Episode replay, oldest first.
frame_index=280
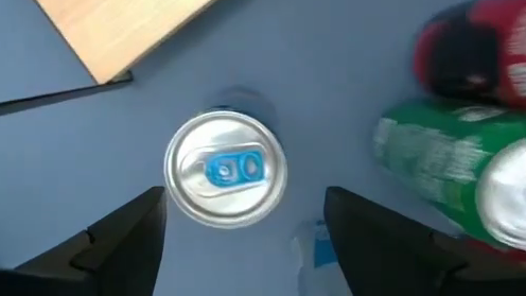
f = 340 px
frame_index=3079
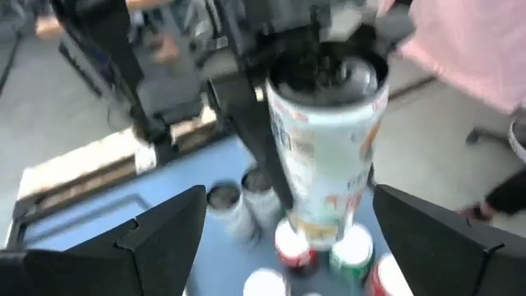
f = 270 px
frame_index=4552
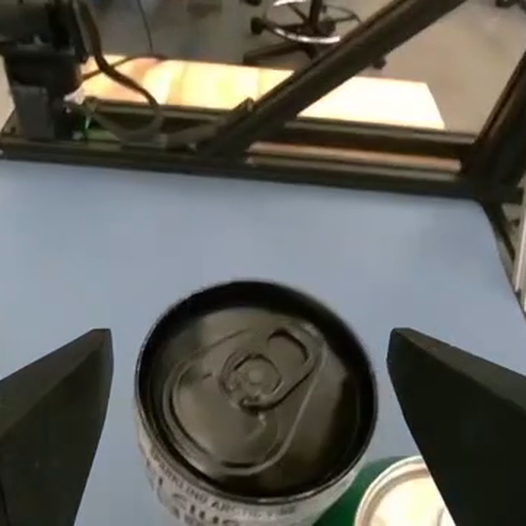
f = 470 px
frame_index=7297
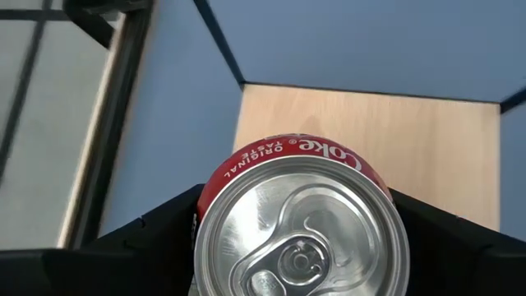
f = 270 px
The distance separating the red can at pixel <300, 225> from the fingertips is 0.035 meters.
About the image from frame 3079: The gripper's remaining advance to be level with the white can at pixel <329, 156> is 0.025 meters.
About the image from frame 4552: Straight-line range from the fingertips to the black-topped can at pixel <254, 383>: 0.008 meters.
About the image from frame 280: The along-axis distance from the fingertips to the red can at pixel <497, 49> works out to 0.071 meters.
